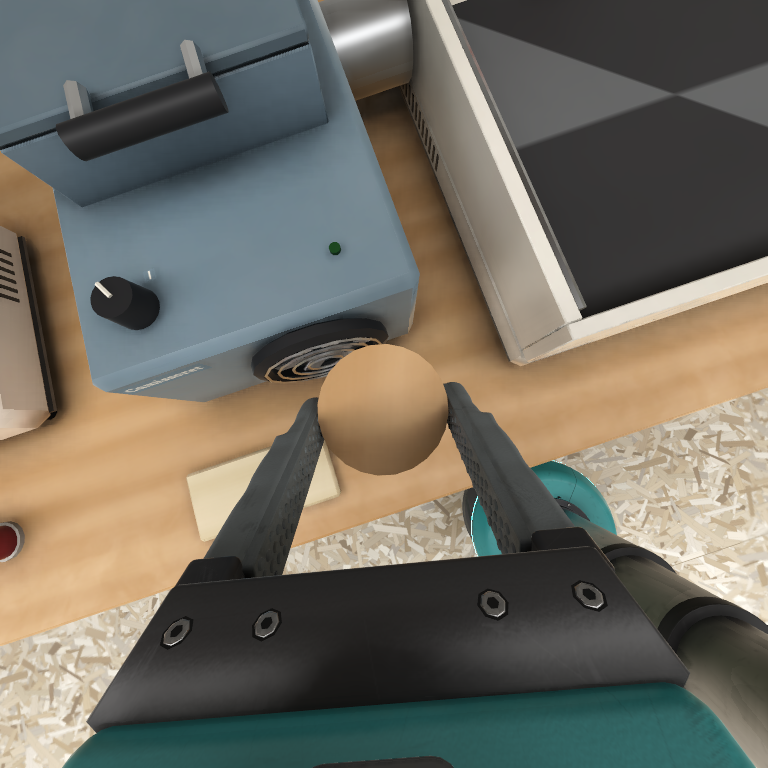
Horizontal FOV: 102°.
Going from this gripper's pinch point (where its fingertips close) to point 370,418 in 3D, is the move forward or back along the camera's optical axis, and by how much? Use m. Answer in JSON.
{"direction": "back", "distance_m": 0.024}

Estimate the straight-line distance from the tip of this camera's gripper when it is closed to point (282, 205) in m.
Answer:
0.160

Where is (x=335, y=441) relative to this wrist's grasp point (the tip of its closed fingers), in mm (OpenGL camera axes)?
(-23, -16, 24)

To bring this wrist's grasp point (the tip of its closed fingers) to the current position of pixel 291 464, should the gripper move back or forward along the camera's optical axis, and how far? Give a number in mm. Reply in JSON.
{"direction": "back", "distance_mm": 58}

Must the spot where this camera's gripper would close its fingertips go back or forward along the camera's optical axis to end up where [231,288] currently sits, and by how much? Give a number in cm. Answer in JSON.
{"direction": "forward", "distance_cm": 4.1}

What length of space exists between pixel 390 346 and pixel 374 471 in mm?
59

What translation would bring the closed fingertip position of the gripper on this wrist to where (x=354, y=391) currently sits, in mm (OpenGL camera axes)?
(-14, 7, 22)

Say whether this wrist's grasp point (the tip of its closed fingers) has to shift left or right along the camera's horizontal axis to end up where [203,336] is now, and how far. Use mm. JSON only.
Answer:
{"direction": "left", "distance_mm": 121}

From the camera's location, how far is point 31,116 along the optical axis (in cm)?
16.8

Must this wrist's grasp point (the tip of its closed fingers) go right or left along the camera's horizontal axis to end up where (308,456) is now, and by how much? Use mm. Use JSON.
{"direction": "left", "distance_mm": 30}

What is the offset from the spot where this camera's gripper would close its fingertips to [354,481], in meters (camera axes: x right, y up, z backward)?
(-0.030, -0.089, -0.148)

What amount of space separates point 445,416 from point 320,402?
0.195 ft

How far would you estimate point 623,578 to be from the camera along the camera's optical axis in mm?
455

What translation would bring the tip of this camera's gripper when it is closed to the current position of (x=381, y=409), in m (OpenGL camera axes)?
(-0.001, -0.001, 0.023)

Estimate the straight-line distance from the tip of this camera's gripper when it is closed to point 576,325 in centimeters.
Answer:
14.2

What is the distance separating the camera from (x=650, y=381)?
0.315m

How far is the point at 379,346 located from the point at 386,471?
59 millimetres

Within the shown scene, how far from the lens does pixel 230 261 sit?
0.211 meters

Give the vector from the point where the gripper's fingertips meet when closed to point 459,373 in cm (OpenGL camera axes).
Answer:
(8.0, 2.2, -15.7)

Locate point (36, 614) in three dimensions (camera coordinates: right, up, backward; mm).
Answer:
(-356, -236, -314)
